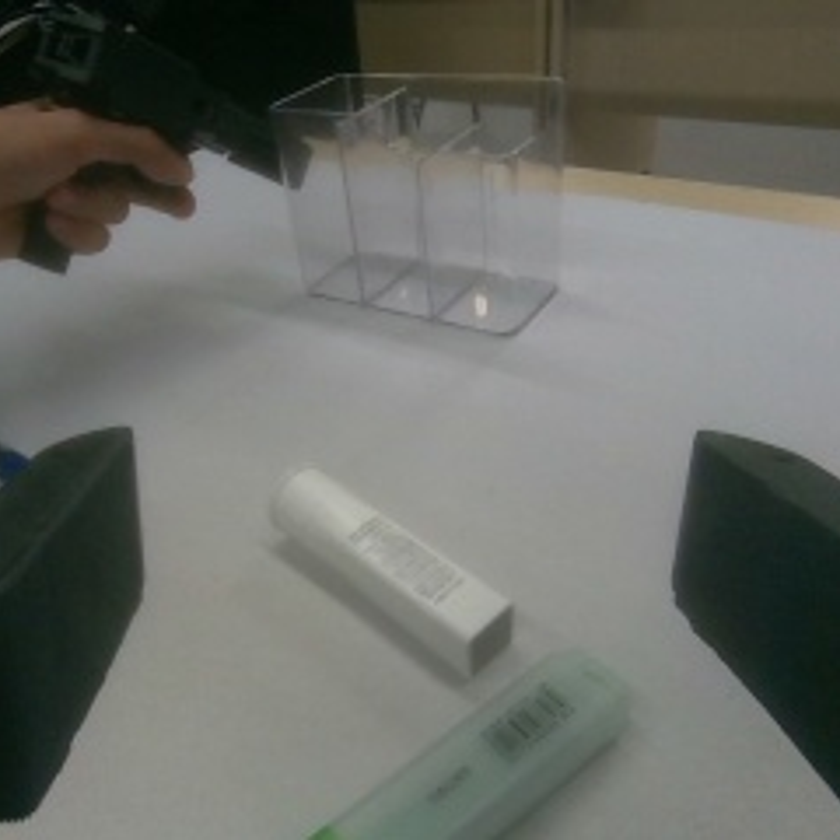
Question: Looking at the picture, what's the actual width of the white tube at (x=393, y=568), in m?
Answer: 0.023 metres

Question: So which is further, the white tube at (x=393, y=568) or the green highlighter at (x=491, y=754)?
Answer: the white tube

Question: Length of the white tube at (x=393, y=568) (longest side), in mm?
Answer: 86 millimetres

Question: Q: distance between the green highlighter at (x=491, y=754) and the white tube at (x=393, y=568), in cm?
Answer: 6.1 centimetres

